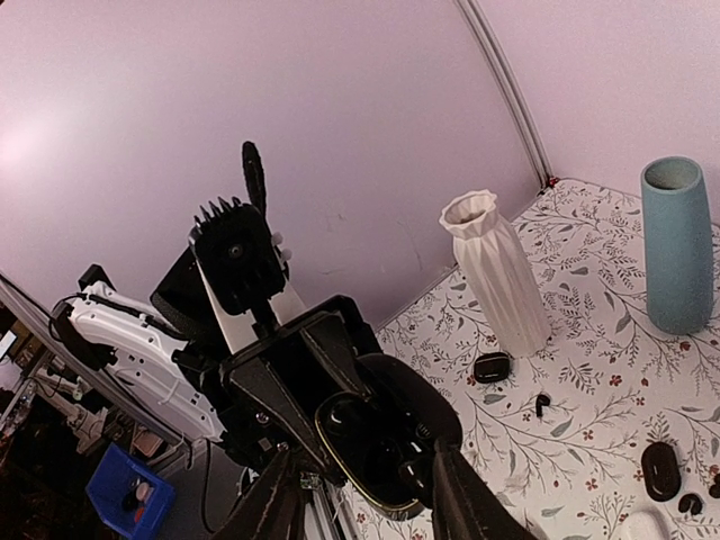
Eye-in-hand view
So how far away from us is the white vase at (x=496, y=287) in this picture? 42.7 cm or so.
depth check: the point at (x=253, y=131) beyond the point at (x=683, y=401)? Yes.
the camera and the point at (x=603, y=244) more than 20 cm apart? Yes.
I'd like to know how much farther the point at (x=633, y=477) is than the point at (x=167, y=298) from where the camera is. 5.4 cm, approximately.
